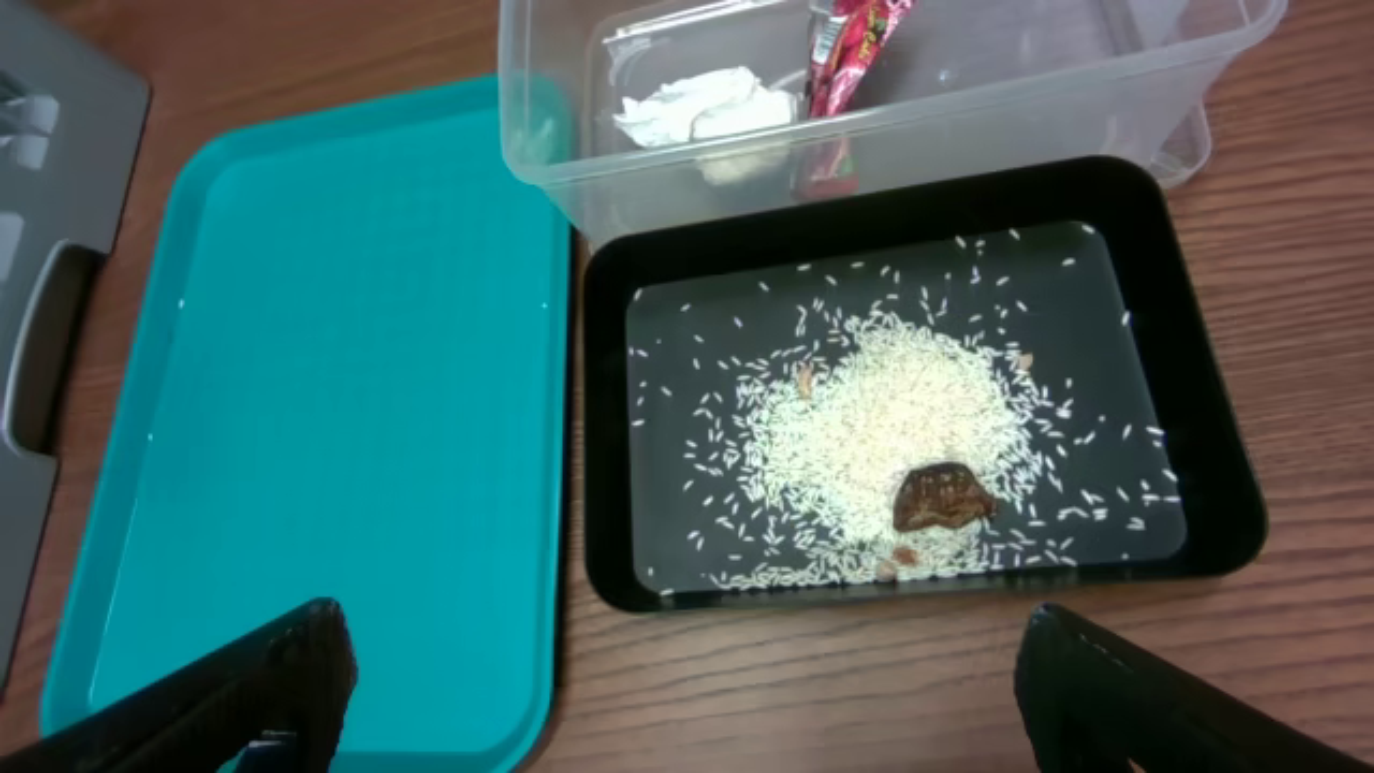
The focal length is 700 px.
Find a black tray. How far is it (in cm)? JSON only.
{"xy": [1076, 211], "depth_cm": 33.9}
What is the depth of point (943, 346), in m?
0.339
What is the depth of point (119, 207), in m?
0.518
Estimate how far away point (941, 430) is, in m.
0.324
